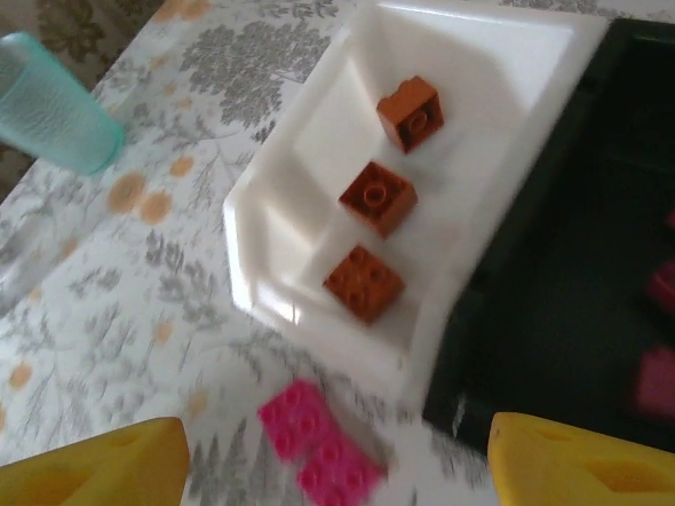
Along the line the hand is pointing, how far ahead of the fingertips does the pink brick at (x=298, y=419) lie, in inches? Projected onto the approach axis, the distance from the fingertips to the pink brick at (x=298, y=419) comes to 4.0 inches.
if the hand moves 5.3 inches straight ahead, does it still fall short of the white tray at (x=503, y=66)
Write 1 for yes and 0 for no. 1
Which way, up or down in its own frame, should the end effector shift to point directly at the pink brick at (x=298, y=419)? In the tool frame, pointing straight at the pink brick at (x=298, y=419) requires the gripper to move down.
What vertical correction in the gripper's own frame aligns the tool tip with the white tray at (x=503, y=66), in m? The gripper's vertical error to the white tray at (x=503, y=66), expressed in its own frame, is 0.069 meters up.
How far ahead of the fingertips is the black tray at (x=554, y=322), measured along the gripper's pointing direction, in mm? For the fingertips to be even with the black tray at (x=554, y=322), the arm must advance 114 millimeters.
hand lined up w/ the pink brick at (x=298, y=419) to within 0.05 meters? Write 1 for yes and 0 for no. 0
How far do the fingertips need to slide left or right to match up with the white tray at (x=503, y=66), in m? I need to move sideways to line up with the white tray at (x=503, y=66), and the move is 0.085 meters to the right.
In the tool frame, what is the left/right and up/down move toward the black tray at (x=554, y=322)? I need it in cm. The sideways and vertical offset from the gripper's axis to the black tray at (x=554, y=322) is 10.7 centimeters to the right and 4.3 centimeters down.
